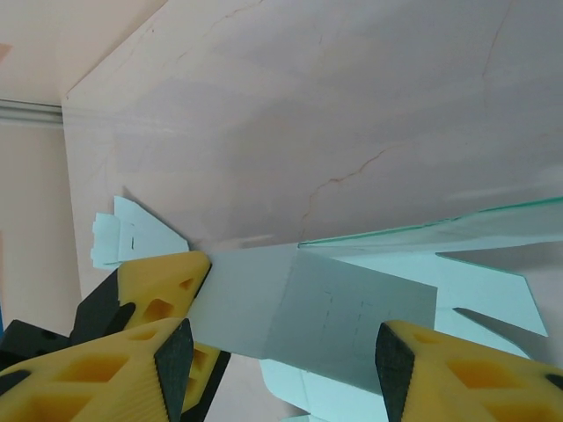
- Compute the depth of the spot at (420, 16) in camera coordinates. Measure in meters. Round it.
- Looks like 0.21 meters.
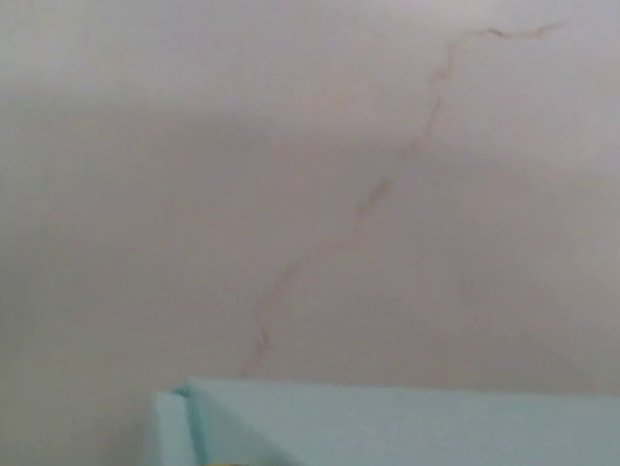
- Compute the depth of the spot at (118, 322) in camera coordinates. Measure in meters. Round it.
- Looks like 0.16 meters.
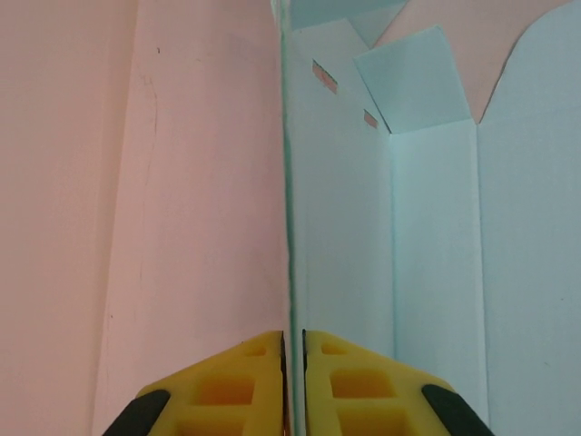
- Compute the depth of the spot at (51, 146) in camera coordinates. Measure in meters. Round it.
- Looks like 0.34 meters.
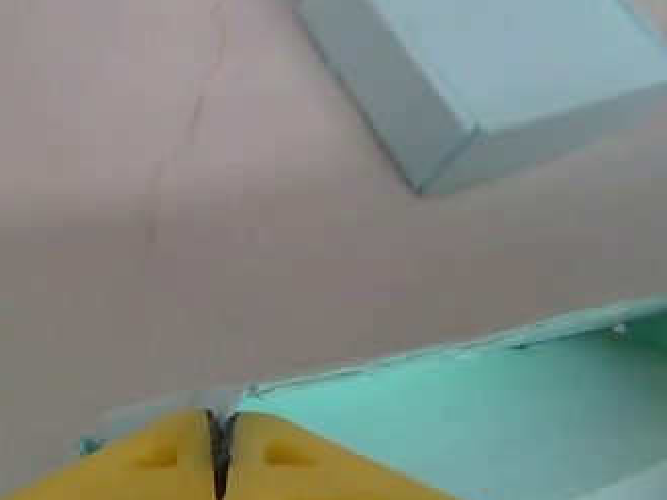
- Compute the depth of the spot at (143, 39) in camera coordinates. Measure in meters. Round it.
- Looks like 0.31 meters.
